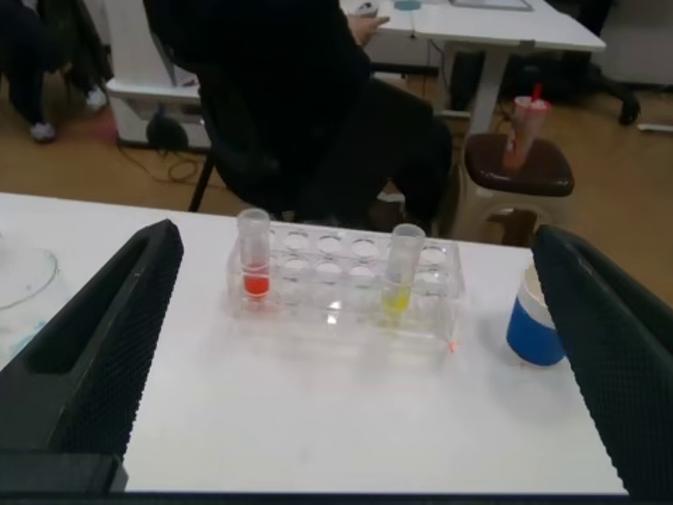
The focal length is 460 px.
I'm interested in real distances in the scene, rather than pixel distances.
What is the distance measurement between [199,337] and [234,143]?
30.35 inches

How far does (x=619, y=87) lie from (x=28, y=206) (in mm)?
3051

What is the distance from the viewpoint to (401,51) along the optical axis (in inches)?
121.02

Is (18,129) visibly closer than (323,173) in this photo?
No

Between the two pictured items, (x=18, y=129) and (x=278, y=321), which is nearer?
(x=278, y=321)

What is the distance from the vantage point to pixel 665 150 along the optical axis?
2451mm

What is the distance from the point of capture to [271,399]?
1.388 feet

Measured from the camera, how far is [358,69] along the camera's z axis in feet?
3.234

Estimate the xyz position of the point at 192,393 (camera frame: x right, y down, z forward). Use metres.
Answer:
(-0.135, 0.133, 0.422)

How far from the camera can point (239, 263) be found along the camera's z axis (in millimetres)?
465

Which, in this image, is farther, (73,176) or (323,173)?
(73,176)

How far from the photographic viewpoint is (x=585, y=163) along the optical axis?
90.62 inches

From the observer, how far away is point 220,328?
0.482 metres

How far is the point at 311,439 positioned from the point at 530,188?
3.448ft

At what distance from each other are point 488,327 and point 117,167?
1987 mm

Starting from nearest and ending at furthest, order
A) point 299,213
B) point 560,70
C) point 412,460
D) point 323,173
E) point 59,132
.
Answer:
point 412,460
point 323,173
point 299,213
point 59,132
point 560,70

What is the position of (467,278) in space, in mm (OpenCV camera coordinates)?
(160, 32, 562)

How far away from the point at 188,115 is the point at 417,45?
67.69 inches

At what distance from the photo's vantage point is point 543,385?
45.1 centimetres

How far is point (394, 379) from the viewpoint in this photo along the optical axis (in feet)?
1.468

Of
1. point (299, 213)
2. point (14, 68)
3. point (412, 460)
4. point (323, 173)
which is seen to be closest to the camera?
point (412, 460)

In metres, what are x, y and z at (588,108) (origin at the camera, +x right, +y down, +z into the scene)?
(1.542, -0.881, 2.829)

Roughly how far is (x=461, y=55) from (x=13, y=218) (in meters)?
2.695
